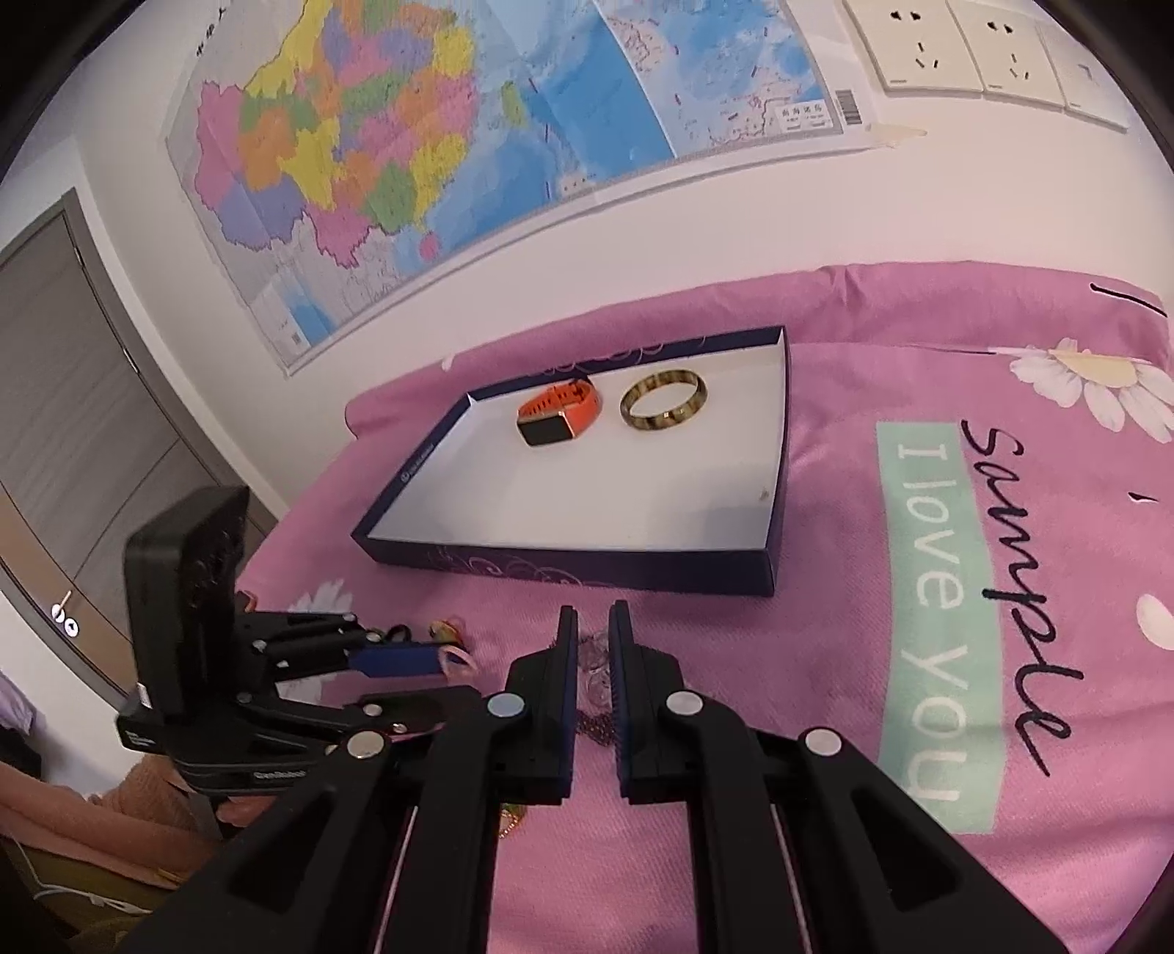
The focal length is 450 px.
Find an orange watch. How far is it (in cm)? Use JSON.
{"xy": [556, 419], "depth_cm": 31.3}
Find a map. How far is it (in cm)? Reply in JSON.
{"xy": [344, 207], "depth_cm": 38.8}
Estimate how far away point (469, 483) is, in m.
0.34
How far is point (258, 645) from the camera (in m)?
0.17
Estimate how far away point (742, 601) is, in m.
0.18
